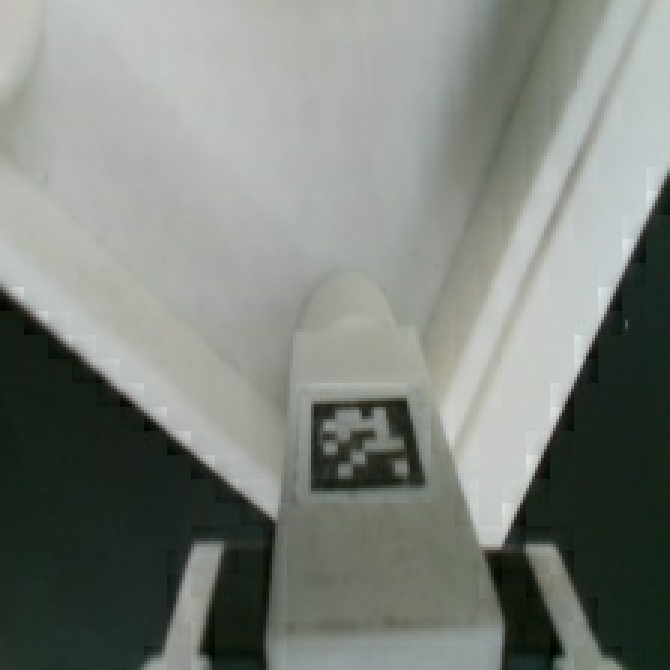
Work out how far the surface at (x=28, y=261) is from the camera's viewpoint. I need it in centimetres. About 11.5 centimetres
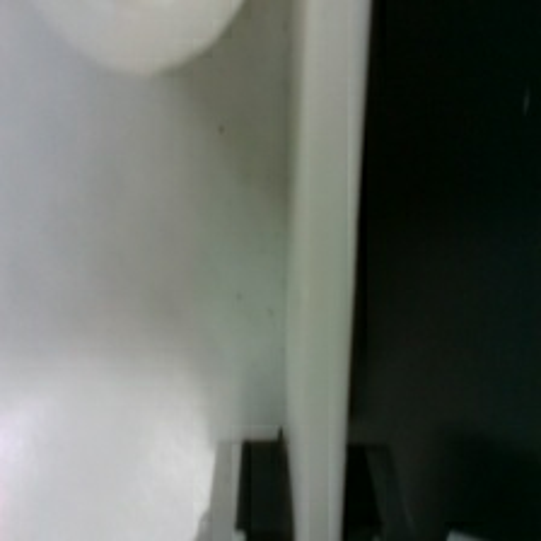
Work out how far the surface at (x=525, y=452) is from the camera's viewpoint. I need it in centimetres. About 10.1 centimetres
